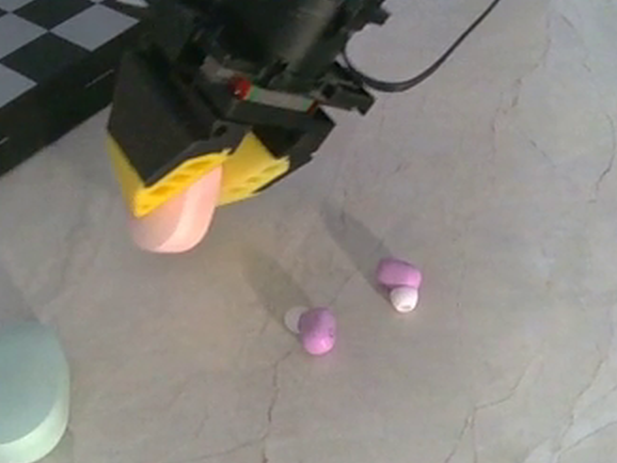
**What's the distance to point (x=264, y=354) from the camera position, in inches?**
Roughly 13.0 in from the viewpoint.

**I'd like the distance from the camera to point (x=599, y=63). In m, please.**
Roughly 0.475 m from the viewpoint.

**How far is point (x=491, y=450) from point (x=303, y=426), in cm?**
Straight line: 7.6 cm.

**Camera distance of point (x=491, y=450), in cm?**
Estimated at 29.5 cm.

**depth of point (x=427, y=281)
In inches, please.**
Depth: 14.0 in.

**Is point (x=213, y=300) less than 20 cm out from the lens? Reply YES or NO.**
NO

